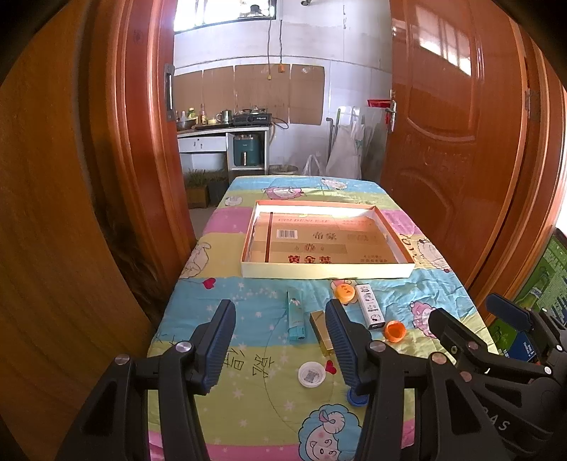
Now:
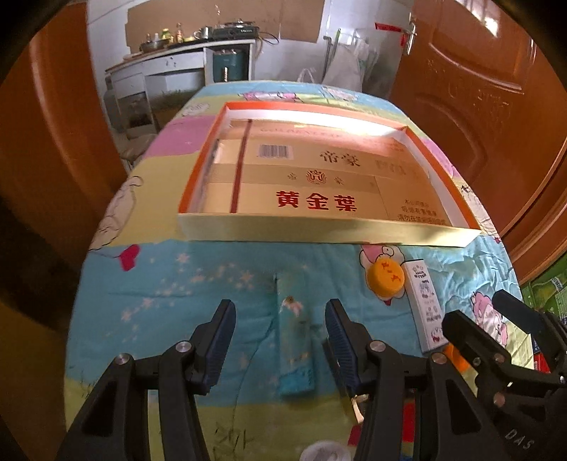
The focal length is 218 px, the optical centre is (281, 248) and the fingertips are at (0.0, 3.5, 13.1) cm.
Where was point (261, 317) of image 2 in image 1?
[280, 309]
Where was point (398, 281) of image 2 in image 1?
[350, 293]
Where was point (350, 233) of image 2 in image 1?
[326, 274]
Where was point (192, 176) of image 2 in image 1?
[245, 246]
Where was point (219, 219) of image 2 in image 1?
[260, 266]
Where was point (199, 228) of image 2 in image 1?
[250, 271]
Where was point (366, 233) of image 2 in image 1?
[336, 273]
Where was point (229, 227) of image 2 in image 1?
[265, 271]
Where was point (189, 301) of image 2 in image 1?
[245, 302]
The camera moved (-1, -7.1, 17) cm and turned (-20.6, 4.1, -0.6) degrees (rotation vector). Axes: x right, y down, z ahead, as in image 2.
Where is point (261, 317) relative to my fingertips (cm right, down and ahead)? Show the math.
In image 1: (280, 309)
Lens distortion: small
Corrected for the turn = (280, 309) rotated by (20.6, -4.1, 0.6) degrees = (264, 229)
Parallax in y = 229 - 317 = -88 px
Pixels from centre = 229 - 248 = -19 px
Depth = (focal length * move down - pixels from centre * move ahead) / parallax = (218 * (-7.1) - (-19) * 17) / (-88) = (-1547.8 - (-323)) / (-88) = -1224.8 / (-88) = 13.9 cm
Right of the camera: about -1.3 cm
Down from the camera: about 4.6 cm
Offset = (right, down, depth) - fingertips = (-1.3, 4.6, 13.9) - (0.0, 3.5, 13.1) = (-1.3, 1.1, 0.8) cm
Between the fingers? maybe
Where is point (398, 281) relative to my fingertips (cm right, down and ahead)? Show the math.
In image 1: (350, 293)
Lens distortion: large, but it mostly cancels out here
Corrected for the turn = (350, 293) rotated by (20.6, -4.1, 0.6) degrees = (332, 214)
Parallax in y = 214 - 281 = -67 px
Pixels from centre = 214 - 248 = -34 px
Depth = (focal length * move down - pixels from centre * move ahead) / parallax = (218 * (-7.1) - (-34) * 17) / (-67) = (-1547.8 - (-578)) / (-67) = -969.8 / (-67) = 14.5 cm
Right of the camera: about 8.7 cm
Down from the camera: about 2.5 cm
Offset = (right, down, depth) - fingertips = (8.7, 2.5, 14.5) - (0.0, 3.5, 13.1) = (8.7, -1.0, 1.4) cm
Between the fingers? no
